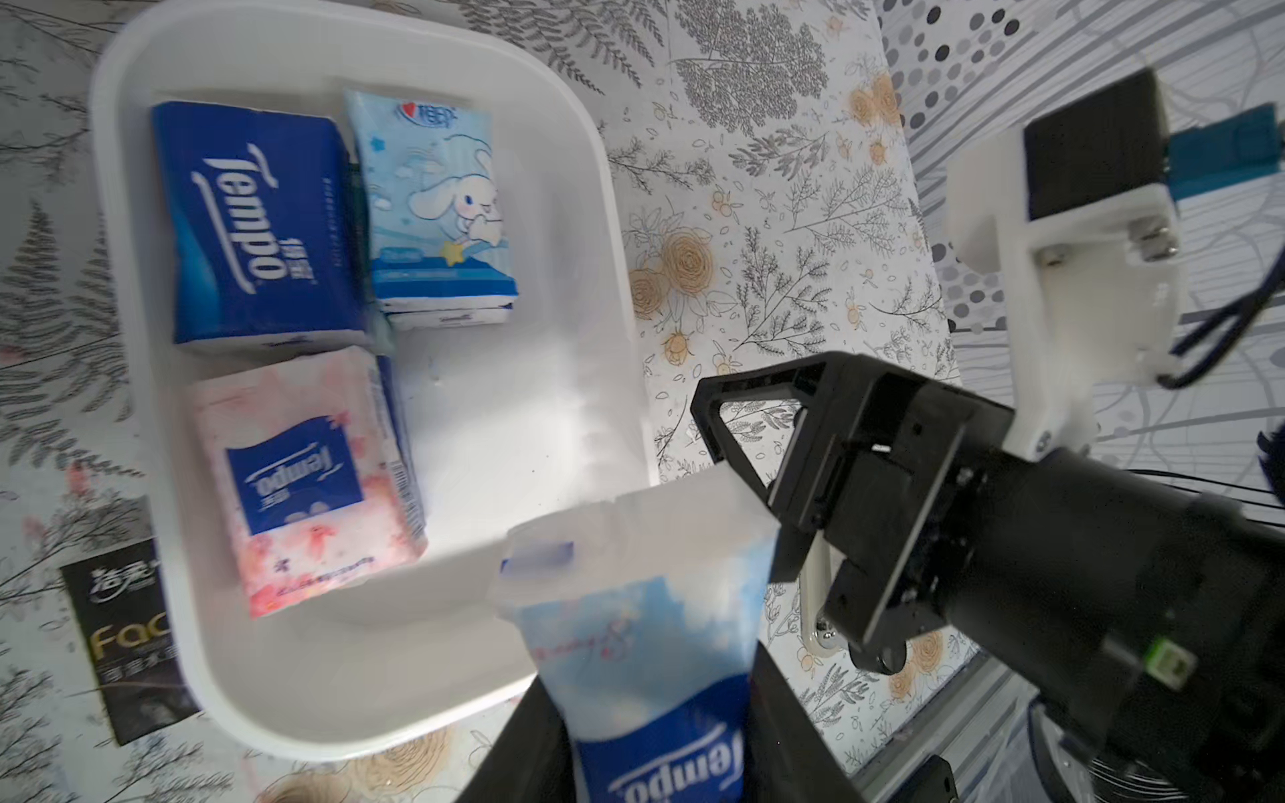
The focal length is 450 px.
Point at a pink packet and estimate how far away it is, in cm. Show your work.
Position in the image: (323, 516)
Edge pixels: (278, 363), (342, 585)
Span in pixels = √((342 − 278)² + (585 − 363)²) = 231 px
True span ≈ 6.9 cm
Depth = focal length × true span / span in pixels = 450 × 6.9 / 231 = 13.4 cm
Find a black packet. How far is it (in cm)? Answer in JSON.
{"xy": [114, 581], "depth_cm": 15.1}
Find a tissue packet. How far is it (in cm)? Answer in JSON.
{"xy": [251, 168], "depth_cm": 14.3}
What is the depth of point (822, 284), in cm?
34.6
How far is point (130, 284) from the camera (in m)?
0.127
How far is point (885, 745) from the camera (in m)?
0.348
